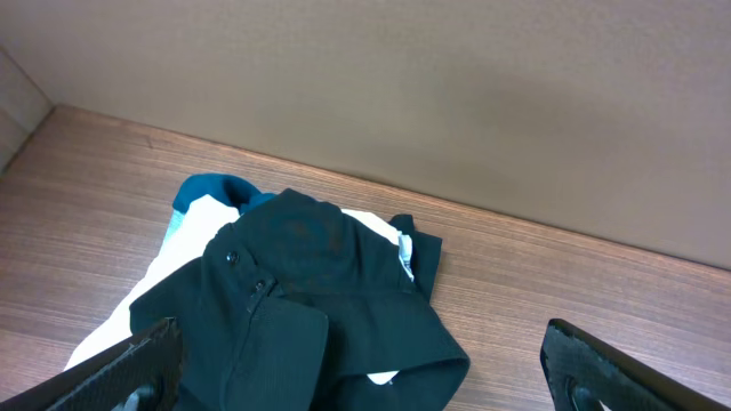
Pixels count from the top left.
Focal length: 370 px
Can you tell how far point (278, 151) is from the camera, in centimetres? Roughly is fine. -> 49 centimetres from the camera.
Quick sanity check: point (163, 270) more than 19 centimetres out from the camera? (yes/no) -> Yes.
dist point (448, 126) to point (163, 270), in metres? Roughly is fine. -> Straight line: 0.29 metres.
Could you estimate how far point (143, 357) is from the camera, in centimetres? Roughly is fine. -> 8 centimetres, roughly.
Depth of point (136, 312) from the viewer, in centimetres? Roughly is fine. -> 26 centimetres, roughly.
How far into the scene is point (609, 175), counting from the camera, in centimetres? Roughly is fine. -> Point (609, 175) sits about 38 centimetres away.
